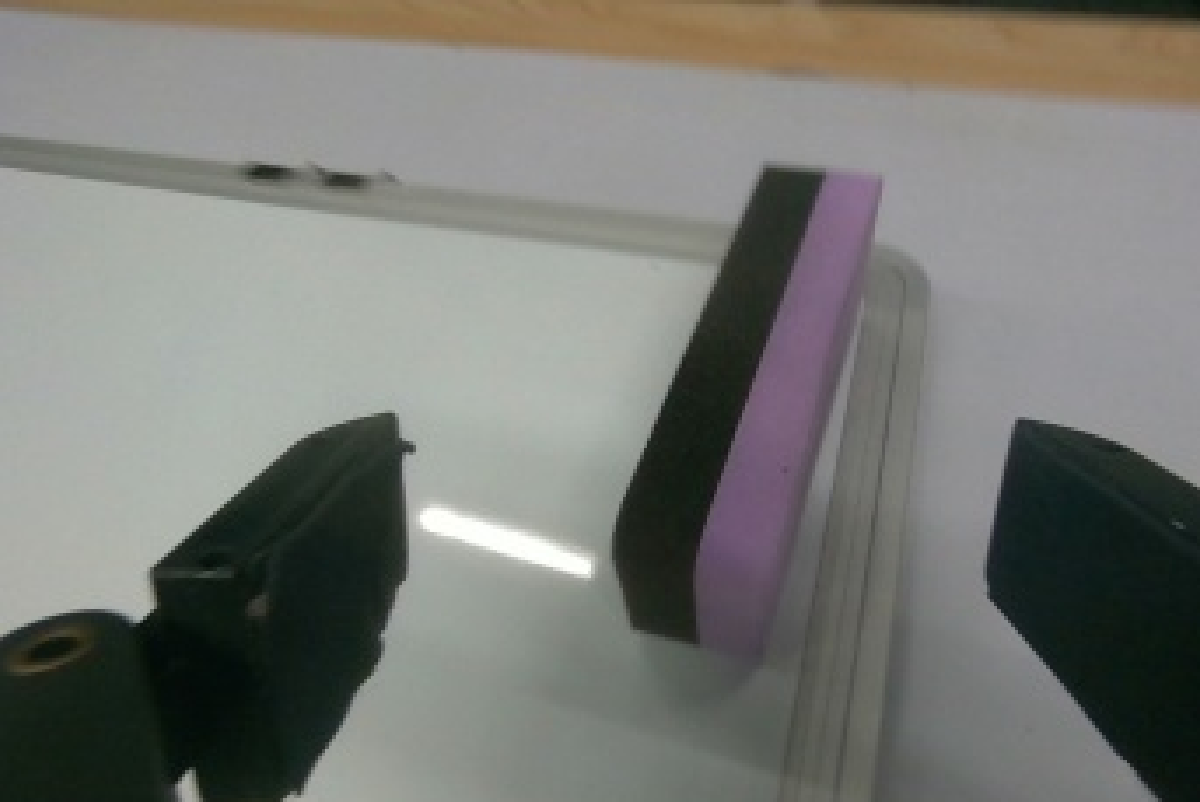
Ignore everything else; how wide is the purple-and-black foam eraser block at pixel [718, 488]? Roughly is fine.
3 cm

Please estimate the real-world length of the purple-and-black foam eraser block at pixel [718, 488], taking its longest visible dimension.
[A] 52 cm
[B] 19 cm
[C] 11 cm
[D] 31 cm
C

